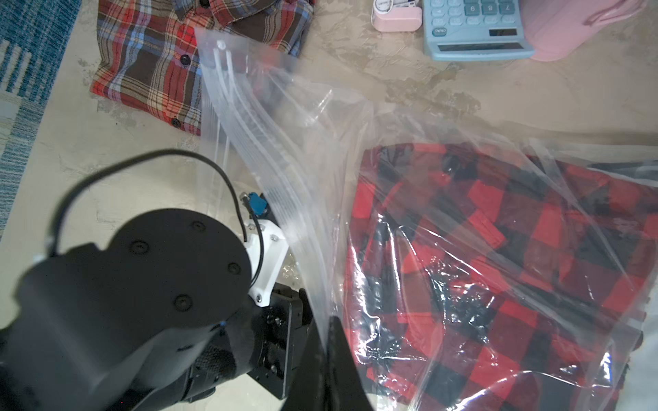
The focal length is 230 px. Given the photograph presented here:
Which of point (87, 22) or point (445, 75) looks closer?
point (445, 75)

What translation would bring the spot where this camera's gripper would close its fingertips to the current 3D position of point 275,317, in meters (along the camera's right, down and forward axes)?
(-0.040, 0.033, 0.086)

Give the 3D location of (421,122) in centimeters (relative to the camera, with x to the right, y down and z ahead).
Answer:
(13.2, -10.4, 31.8)

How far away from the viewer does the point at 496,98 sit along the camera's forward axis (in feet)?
1.040

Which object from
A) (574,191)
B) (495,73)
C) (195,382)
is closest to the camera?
(195,382)

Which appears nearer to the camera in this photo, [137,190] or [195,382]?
[195,382]

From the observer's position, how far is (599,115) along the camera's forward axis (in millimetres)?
306

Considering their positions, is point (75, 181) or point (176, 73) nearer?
point (176, 73)

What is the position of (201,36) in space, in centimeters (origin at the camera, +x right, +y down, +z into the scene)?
(-16.2, -20.4, 30.2)

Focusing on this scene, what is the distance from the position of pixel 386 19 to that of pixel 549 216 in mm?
312

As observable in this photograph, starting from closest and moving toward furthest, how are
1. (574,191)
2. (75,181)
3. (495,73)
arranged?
(574,191) → (495,73) → (75,181)

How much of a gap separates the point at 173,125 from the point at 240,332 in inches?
11.98

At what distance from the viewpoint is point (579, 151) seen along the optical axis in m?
0.300

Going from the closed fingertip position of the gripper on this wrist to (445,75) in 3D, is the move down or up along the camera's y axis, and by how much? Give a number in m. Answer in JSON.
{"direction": "up", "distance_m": 0.218}

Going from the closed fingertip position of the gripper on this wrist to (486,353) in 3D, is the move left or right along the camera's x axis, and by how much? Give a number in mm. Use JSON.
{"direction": "right", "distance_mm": 175}

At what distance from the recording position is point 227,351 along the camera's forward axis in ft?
0.507

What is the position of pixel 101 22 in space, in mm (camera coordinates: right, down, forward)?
(-314, -237, 324)

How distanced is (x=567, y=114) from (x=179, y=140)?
54.7 centimetres

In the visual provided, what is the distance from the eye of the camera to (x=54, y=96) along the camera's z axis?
0.372 m

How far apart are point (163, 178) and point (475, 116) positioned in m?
0.456

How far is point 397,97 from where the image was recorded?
0.327m

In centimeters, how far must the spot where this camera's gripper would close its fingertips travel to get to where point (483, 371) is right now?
26.1

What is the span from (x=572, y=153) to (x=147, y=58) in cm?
58.3

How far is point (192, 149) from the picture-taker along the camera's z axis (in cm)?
34.7

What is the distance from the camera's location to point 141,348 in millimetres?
79

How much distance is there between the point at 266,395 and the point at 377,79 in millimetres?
434

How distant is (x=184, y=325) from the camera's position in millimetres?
86
